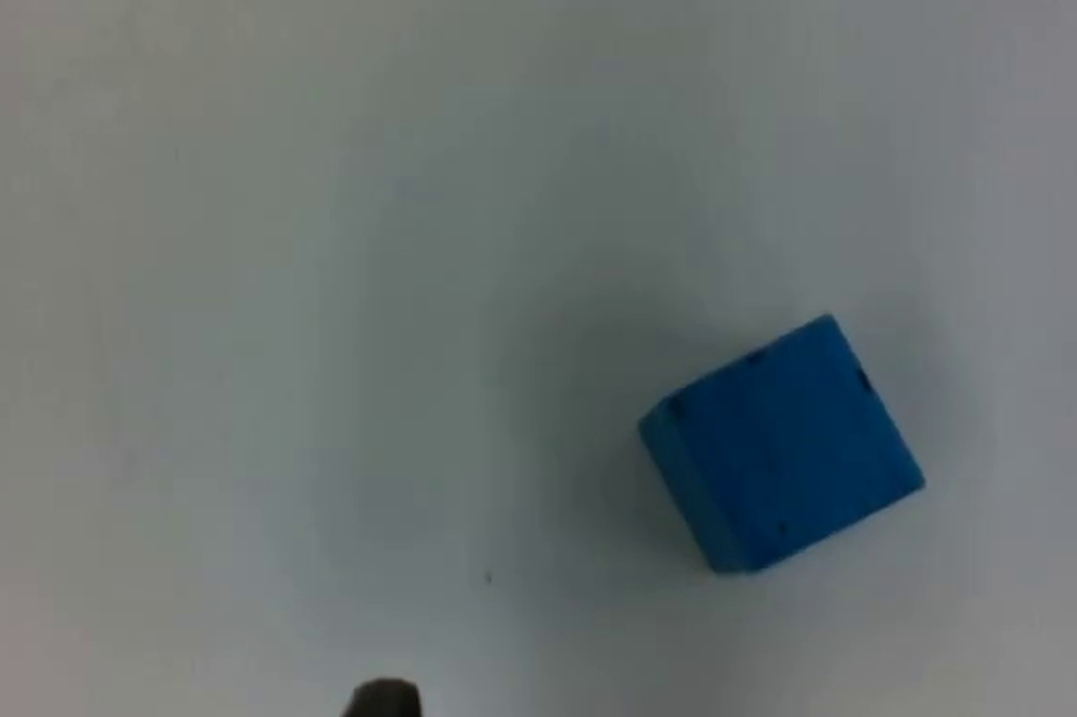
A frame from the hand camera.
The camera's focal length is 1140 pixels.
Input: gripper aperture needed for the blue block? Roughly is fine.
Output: about 64 mm
